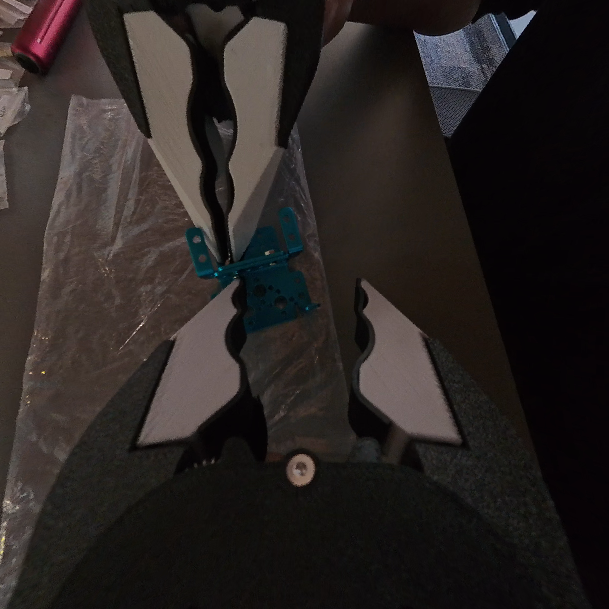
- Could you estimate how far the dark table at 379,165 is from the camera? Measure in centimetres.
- 20.7 centimetres
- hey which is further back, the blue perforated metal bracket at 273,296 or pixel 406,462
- The blue perforated metal bracket at 273,296
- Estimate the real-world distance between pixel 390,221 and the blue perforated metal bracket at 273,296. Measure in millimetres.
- 107 millimetres
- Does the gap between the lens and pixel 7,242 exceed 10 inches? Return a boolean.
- False
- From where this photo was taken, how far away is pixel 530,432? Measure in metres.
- 0.160 metres
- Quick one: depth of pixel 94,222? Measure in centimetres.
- 17.0 centimetres
